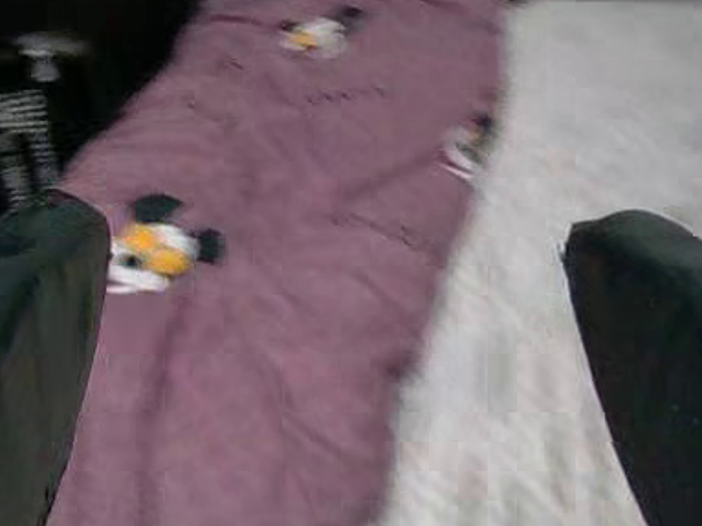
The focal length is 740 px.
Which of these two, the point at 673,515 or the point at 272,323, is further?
the point at 272,323

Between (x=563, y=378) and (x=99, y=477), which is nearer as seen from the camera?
(x=99, y=477)

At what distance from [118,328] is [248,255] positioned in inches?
4.84

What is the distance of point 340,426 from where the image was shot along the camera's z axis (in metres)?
0.49

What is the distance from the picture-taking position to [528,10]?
1119 mm

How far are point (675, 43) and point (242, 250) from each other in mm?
700

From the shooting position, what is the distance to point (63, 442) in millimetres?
85

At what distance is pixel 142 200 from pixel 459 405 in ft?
1.21

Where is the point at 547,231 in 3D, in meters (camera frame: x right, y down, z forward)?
(0.176, -0.030, 0.695)

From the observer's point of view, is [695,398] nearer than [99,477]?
Yes

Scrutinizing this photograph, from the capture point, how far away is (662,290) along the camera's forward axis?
0.270 feet

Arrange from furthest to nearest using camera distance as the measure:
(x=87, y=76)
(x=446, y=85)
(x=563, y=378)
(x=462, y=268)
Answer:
(x=87, y=76), (x=446, y=85), (x=462, y=268), (x=563, y=378)

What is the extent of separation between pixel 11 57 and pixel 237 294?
713 millimetres

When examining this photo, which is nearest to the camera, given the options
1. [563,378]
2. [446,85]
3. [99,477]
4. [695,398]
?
[695,398]

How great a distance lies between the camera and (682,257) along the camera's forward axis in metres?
0.09

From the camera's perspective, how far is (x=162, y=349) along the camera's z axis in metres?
0.56

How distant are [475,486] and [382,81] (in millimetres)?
520

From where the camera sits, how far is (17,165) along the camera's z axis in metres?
1.16

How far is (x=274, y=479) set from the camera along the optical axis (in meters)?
0.46

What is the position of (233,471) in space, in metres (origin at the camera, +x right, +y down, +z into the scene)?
(-0.074, 0.129, 0.470)

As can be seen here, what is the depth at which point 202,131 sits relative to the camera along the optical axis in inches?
31.86

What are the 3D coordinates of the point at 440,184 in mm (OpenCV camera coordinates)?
(84, -76, 718)
